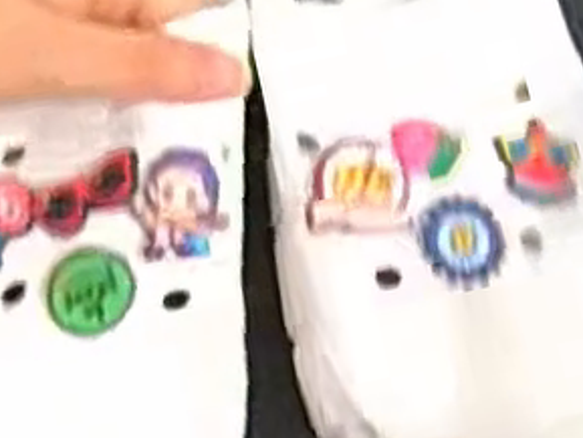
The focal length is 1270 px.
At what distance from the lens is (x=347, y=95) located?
367mm

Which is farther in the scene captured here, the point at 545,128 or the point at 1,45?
the point at 545,128

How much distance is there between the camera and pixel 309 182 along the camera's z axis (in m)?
0.36

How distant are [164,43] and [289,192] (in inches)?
2.24

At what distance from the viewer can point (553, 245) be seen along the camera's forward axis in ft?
1.23

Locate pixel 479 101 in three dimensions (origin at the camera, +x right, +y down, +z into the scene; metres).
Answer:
(0.056, -0.035, 0.379)

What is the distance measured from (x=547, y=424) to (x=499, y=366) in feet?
0.07

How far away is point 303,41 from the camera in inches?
14.48

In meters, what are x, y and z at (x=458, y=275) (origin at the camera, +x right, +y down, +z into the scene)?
(0.047, 0.016, 0.362)

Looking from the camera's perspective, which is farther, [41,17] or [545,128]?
[545,128]

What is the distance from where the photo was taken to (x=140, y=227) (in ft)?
1.14

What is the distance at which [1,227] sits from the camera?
358mm

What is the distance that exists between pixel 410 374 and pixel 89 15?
0.13m

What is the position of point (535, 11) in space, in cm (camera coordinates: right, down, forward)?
(7.4, -6.3, 38.8)

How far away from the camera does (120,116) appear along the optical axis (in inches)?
14.36

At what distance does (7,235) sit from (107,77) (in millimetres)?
54

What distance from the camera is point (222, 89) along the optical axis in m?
0.35

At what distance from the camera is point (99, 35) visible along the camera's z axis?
34.3cm

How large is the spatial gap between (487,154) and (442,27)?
0.04 meters

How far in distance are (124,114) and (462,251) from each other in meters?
0.10
